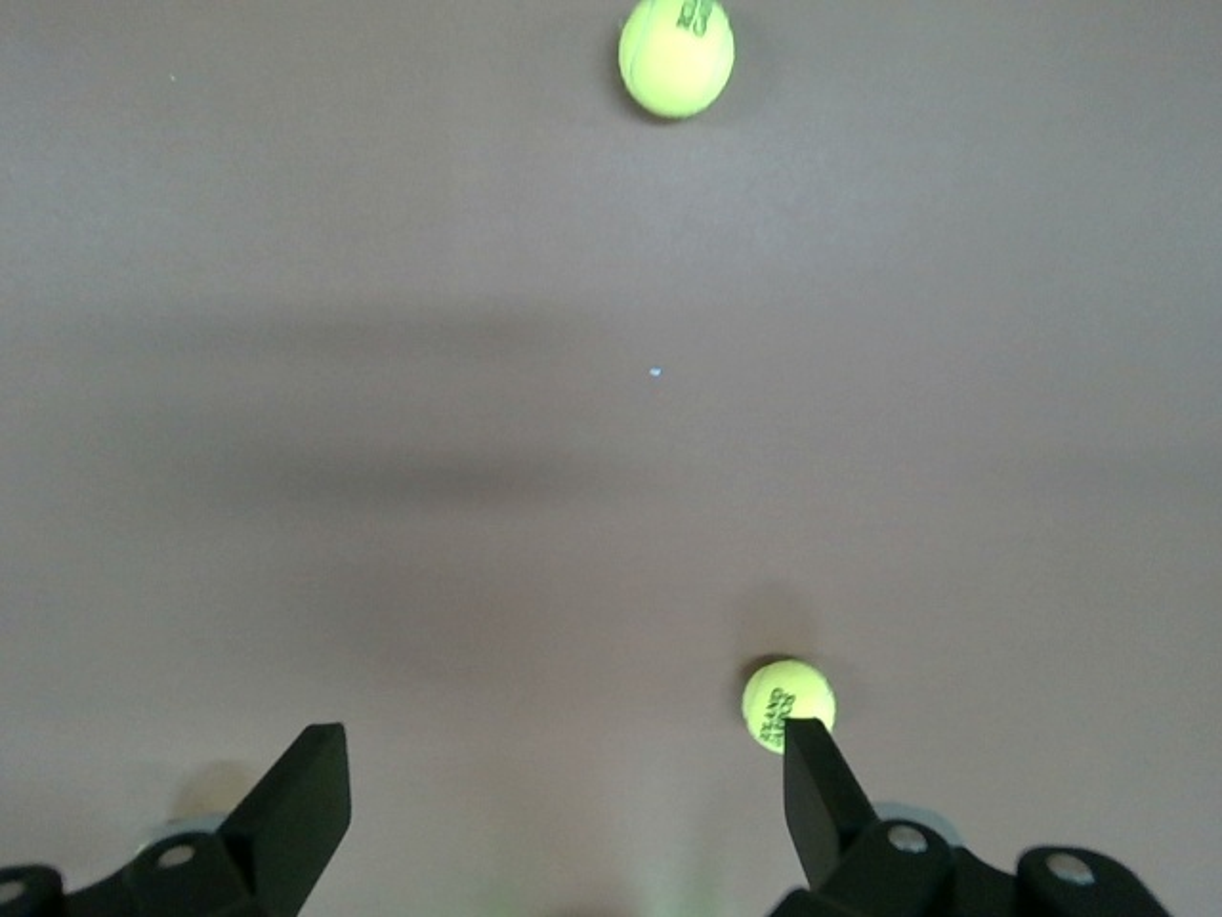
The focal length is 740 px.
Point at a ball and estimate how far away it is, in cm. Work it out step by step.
Pixel: (676, 42)
Edges: (619, 59), (734, 59)
Apparent size = 734 - 619 = 115 px
True size ≈ 6.7 cm
Depth = focal length · true size / apparent size = 740 · 6.7 / 115 = 43.1 cm
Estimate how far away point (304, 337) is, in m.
0.513
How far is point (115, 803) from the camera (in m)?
0.620
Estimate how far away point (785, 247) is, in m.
0.501
